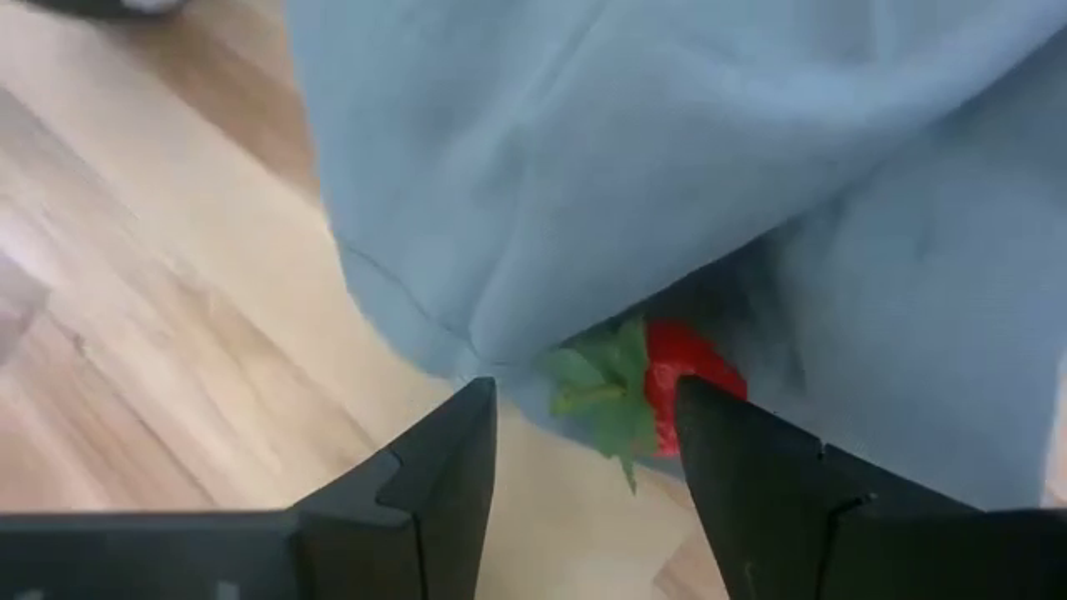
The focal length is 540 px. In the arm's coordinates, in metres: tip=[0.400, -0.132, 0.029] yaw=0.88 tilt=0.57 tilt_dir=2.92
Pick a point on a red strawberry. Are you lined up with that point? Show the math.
Red strawberry: at (684, 355)
Going straight down, the gripper lands at: (596, 394)
Gap right in the picture ≈ 0.019 m
Gap up in the picture ≈ 0.008 m
Picture right, in the arm's axes = (cos(yaw), sin(yaw)) = (cos(0.88), sin(0.88)) = (0.637, 0.771)
Picture up, in the arm's axes = (-sin(yaw), cos(yaw)) = (-0.771, 0.637)
Move = gap right × picture right + gap up × picture up = 0.019 × (0.637, 0.771) + 0.008 × (-0.771, 0.637) = (0.006, 0.020) m
Goal = tip + move = (0.400, -0.132) + (0.006, 0.020) = (0.406, -0.112) m
Length of the move = √(0.006² + 0.020²) = 0.021 m
Lined up (within 0.02 m)? 0.021 ≥ 0.02, so no
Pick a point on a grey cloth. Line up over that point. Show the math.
Grey cloth: at (572, 142)
Going straight down, the gripper lands at: (596, 394)
Gap right in the picture ≈ 0.002 m
Gap up in the picture ≈ 0.047 m
Picture right, in the arm's axes = (cos(yaw), sin(yaw)) = (cos(0.88), sin(0.88)) = (0.637, 0.771)
Picture up, in the arm's axes = (-sin(yaw), cos(yaw)) = (-0.771, 0.637)
Move = gap right × picture right + gap up × picture up = 0.002 × (0.637, 0.771) + 0.047 × (-0.771, 0.637) = (-0.035, 0.031) m
Goal = tip + move = (0.400, -0.132) + (-0.035, 0.031) = (0.365, -0.101) m
Length of the move = √((-0.035)² + 0.031²) = 0.047 m
Already lined up (within 0.02 m)? 0.047 ≥ 0.02, so no
